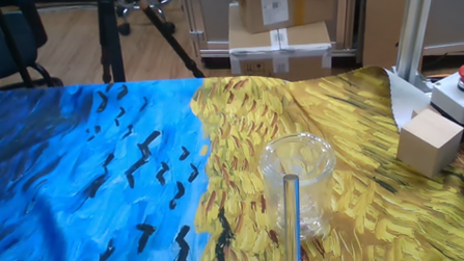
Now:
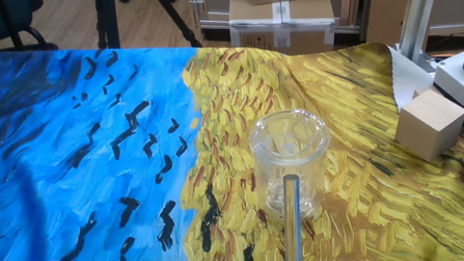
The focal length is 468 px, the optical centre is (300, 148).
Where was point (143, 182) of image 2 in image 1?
[158, 208]
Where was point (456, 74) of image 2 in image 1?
[451, 93]
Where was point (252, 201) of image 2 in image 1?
[263, 222]
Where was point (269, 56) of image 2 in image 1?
[272, 83]
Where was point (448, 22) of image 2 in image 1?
[442, 41]
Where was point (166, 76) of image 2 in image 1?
[175, 106]
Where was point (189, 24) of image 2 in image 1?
[190, 54]
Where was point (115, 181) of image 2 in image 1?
[131, 208]
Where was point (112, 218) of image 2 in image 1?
[130, 244]
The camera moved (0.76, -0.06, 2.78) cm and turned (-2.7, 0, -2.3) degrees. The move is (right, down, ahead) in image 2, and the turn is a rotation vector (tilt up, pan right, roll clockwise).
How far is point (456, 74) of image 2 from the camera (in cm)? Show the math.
In image 1: (451, 93)
Lens distortion: small
Without the rotation = (451, 93) rotated by (2.7, 0, 2.3) degrees = (455, 77)
Parallax in y = 77 - 74 = 3 px, too small to triangulate
Depth by eye: about 63.6 cm
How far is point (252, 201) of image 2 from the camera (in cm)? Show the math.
In image 1: (263, 222)
Lens distortion: small
Without the rotation = (263, 222) rotated by (2.7, 0, 2.3) degrees = (261, 198)
Parallax in x = 261 - 252 = 9 px, too small to triangulate
Depth by eye: about 56.2 cm
